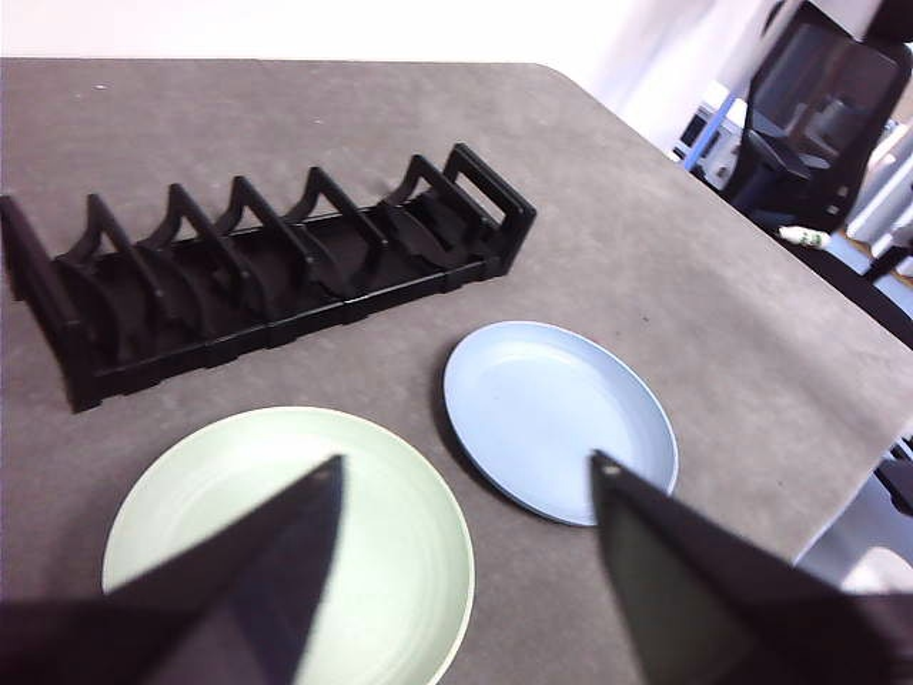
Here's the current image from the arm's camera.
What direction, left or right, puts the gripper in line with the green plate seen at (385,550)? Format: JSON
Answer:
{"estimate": "left"}
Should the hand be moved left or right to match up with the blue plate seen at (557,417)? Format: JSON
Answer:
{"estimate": "right"}
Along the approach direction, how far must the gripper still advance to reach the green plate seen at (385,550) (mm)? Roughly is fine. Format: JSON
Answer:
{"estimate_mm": 218}
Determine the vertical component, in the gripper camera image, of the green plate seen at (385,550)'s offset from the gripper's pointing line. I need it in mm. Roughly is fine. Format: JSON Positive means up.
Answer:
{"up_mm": -190}
